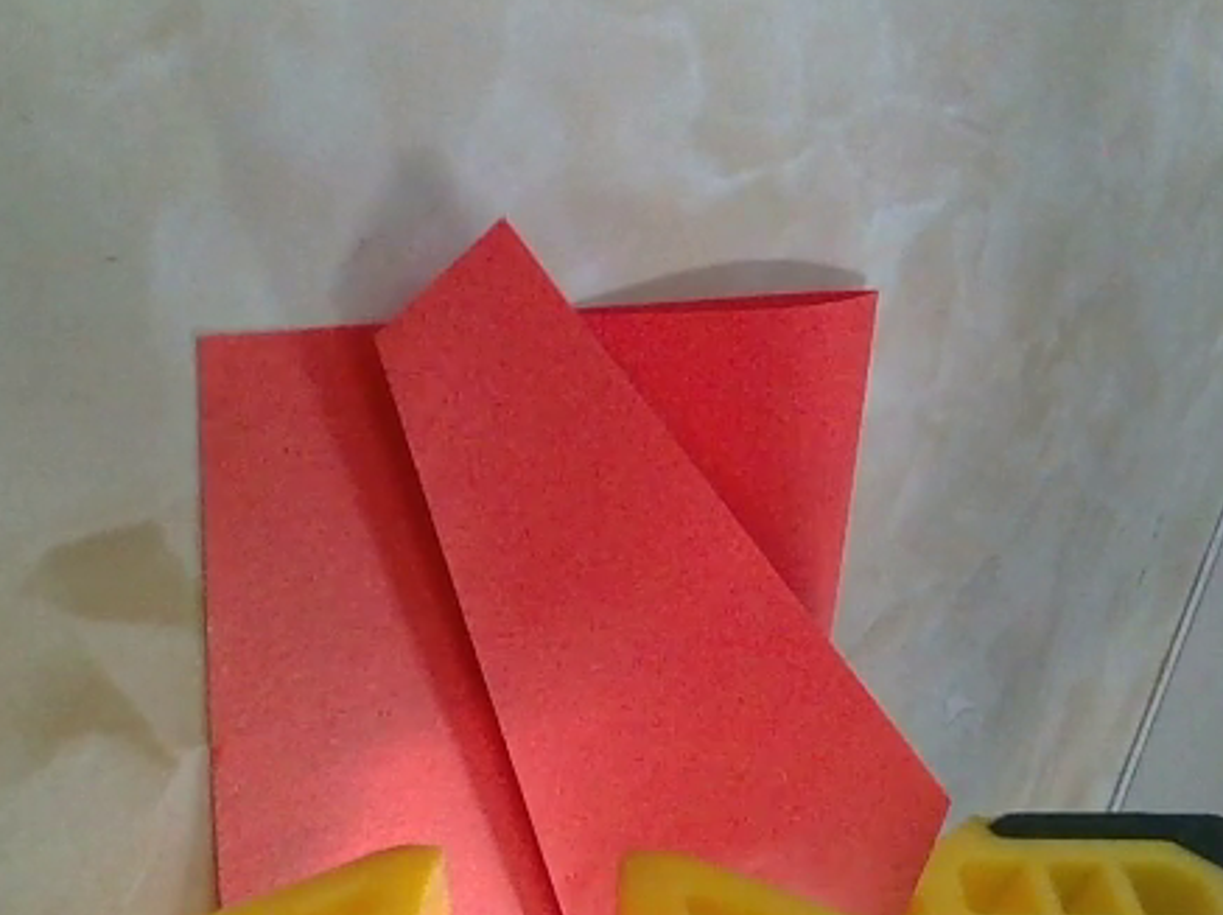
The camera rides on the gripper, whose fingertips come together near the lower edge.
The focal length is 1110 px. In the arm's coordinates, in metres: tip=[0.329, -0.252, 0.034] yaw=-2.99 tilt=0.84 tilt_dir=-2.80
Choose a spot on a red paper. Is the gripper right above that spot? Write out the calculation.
Red paper: at (675, 703)
Spot straight below the gripper: (395, 820)
Gap right in the image ≈ 0.026 m
Gap up in the image ≈ 0.007 m
Image right, in the arm's axes = (cos(yaw), sin(yaw)) = (cos(-2.99), sin(-2.99)) = (-0.989, -0.151)
Image up, in the arm's axes = (-sin(yaw), cos(yaw)) = (0.151, -0.989)
Move = gap right · image right + gap up · image up = 0.026 · (-0.989, -0.151) + 0.007 · (0.151, -0.989) = (-0.025, -0.011) m
New position = tip + move = (0.329, -0.252) + (-0.025, -0.011) = (0.304, -0.263) m
Length of the move = √((-0.025)² + (-0.011)²) = 0.027 m
Lined up (within 0.02 m)? 0.027 ≥ 0.02, so no
